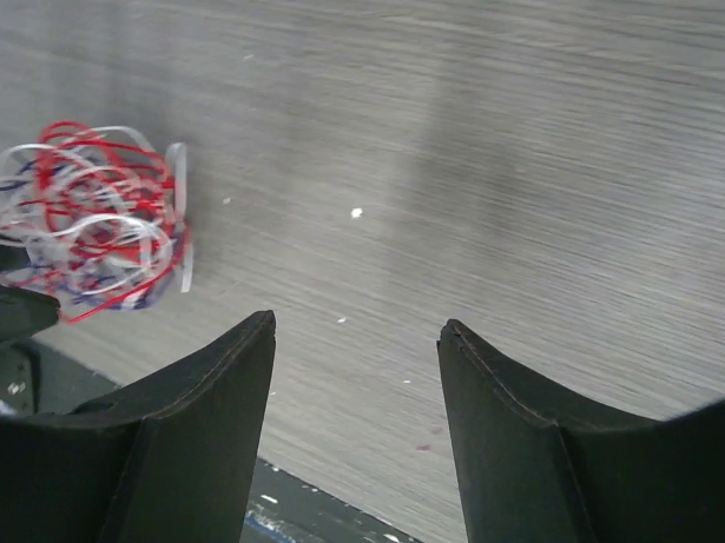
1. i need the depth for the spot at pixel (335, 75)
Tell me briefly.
It's 218 mm away.
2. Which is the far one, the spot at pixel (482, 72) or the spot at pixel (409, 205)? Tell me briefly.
That's the spot at pixel (409, 205).
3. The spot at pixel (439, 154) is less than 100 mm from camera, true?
no
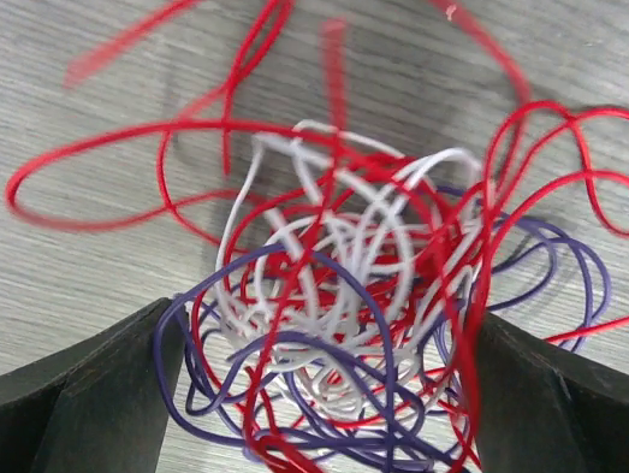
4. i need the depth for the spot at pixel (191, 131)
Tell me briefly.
It's 137 mm away.
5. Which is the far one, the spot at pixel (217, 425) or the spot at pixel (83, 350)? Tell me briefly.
That's the spot at pixel (217, 425).
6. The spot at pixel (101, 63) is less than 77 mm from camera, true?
no
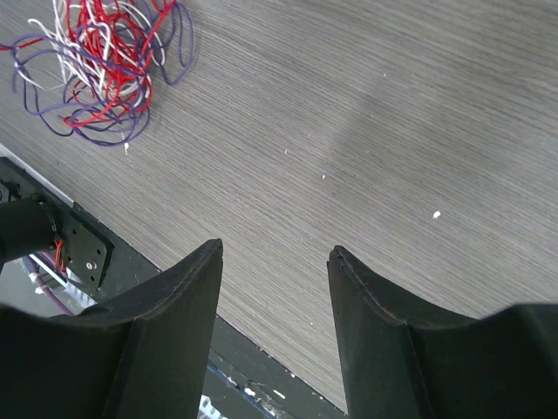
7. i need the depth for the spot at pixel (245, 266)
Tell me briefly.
It's 300 mm away.
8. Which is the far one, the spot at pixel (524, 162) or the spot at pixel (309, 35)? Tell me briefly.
That's the spot at pixel (309, 35).
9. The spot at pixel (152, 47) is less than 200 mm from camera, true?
no
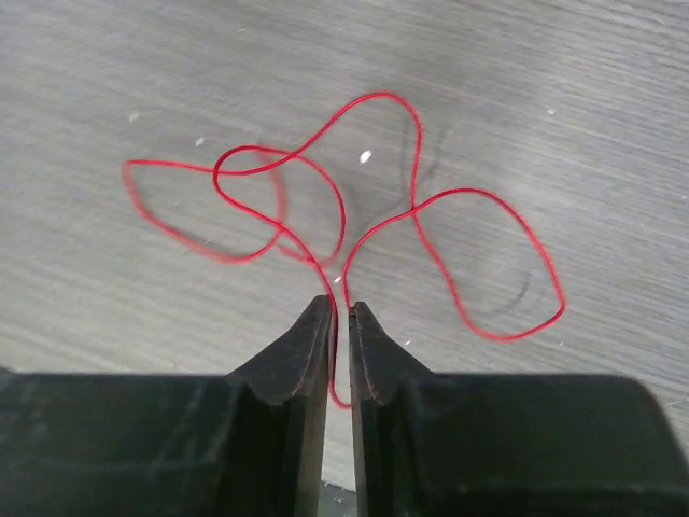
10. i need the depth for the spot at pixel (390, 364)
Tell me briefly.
It's 88 mm away.
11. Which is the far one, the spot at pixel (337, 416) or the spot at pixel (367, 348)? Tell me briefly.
That's the spot at pixel (337, 416).
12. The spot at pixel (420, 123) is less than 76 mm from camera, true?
no
